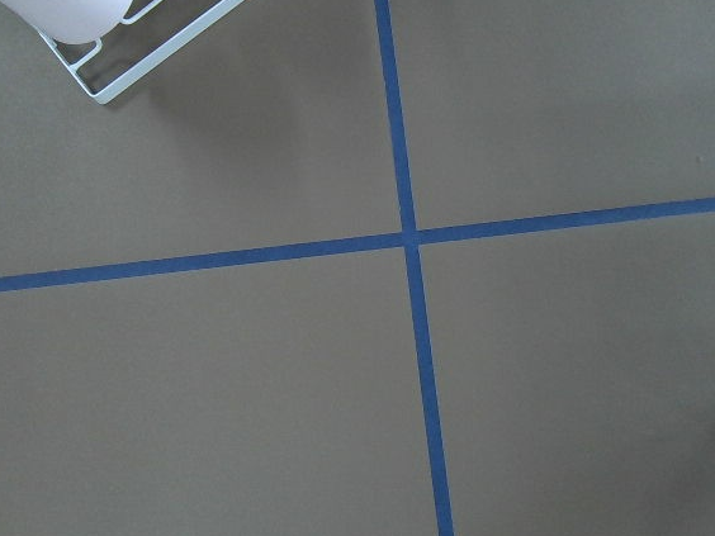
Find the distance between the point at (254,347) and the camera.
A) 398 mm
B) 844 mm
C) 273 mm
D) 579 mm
A) 398 mm
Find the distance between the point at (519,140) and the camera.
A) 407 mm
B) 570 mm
A) 407 mm
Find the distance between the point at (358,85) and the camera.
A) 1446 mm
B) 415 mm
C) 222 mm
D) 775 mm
B) 415 mm
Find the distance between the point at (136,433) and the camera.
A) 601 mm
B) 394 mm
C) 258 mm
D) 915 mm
B) 394 mm
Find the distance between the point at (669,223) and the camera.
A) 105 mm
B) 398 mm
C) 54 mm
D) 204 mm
B) 398 mm
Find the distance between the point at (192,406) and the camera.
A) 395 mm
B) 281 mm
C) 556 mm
A) 395 mm
